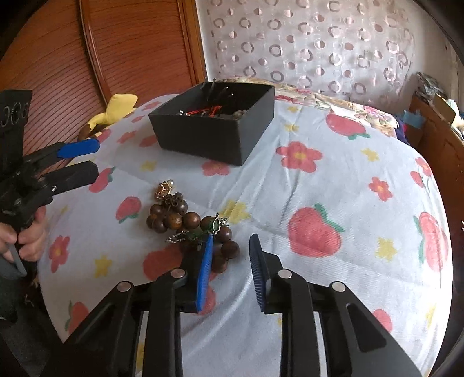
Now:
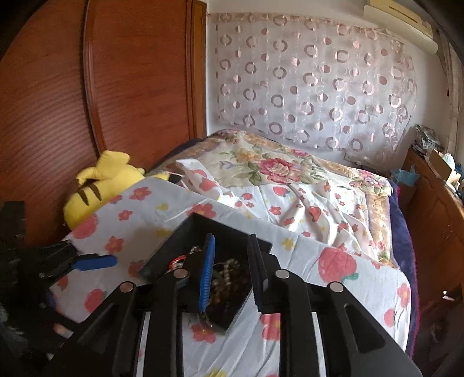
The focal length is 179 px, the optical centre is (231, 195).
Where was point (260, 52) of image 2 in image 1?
[252, 7]
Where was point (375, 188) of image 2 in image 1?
[380, 120]
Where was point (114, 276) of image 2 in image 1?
[127, 153]
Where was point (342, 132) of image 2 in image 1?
[343, 76]
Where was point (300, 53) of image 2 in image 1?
[292, 5]
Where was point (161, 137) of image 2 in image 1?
[166, 88]
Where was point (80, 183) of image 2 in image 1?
[91, 128]
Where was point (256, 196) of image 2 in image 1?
hidden
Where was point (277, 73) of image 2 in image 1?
[271, 25]
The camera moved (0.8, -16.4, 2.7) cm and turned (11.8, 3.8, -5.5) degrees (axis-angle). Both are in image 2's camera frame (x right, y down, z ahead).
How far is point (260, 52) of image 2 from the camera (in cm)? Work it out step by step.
In image 1: (252, 7)
Lens distortion: too large to triangulate
Depth: about 141.4 cm
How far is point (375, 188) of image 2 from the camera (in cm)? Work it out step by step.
In image 1: (380, 120)
Lens distortion: too large to triangulate
Depth: about 83.5 cm
